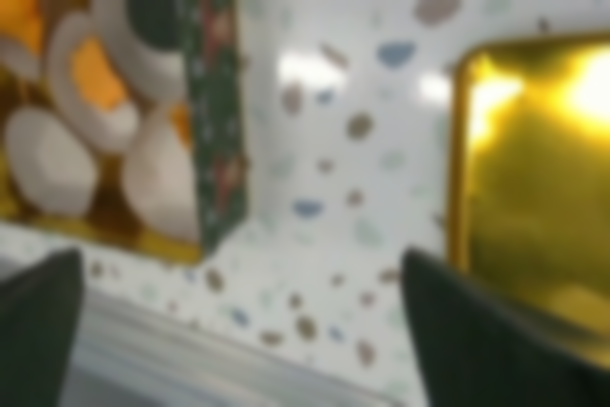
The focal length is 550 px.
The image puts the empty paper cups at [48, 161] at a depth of 37 centimeters.
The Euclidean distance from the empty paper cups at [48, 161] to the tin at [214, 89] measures 15 centimeters.
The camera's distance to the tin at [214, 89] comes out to 28 centimeters.
